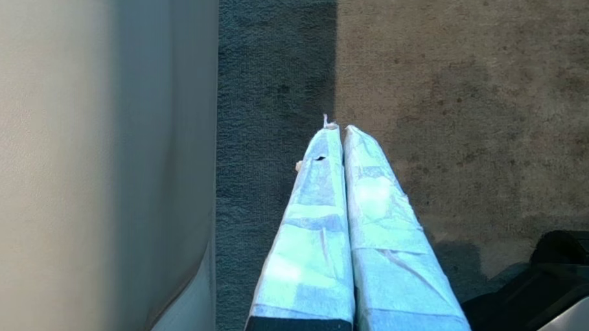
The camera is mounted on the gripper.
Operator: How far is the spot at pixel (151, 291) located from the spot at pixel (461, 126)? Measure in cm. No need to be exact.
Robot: 49 cm
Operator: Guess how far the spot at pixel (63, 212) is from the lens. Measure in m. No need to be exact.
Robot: 0.17 m
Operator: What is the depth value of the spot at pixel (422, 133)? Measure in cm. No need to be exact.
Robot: 58 cm
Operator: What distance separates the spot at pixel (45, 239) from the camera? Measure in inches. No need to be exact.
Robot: 7 in
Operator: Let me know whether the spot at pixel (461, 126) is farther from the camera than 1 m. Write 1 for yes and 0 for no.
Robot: 0
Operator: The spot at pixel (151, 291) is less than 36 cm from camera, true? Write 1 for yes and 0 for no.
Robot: 1
